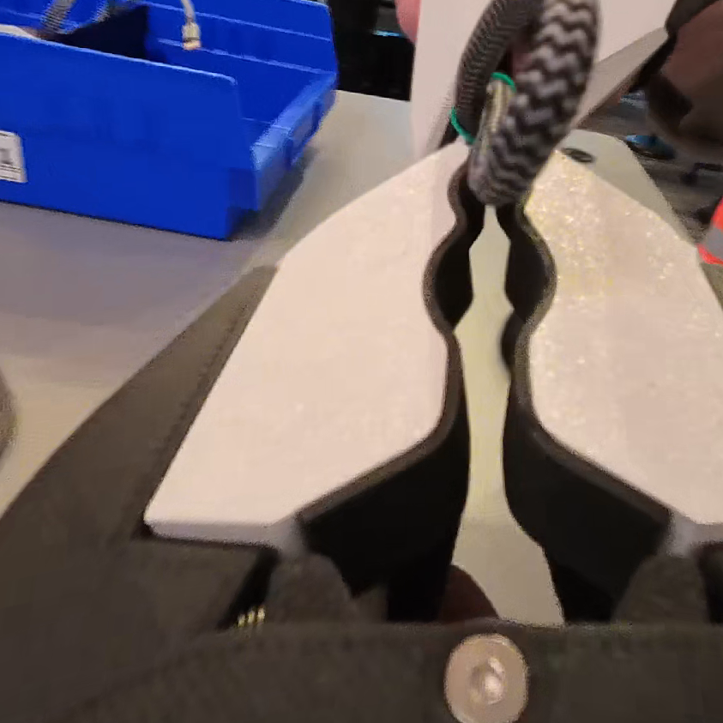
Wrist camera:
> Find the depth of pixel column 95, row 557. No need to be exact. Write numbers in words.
seven centimetres
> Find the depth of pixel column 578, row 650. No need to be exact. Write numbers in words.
five centimetres
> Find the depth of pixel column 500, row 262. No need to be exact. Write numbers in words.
forty-three centimetres
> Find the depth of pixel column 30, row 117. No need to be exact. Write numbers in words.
thirty-eight centimetres
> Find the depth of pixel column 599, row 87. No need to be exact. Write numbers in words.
fourteen centimetres
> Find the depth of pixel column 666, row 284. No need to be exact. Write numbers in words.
eight centimetres
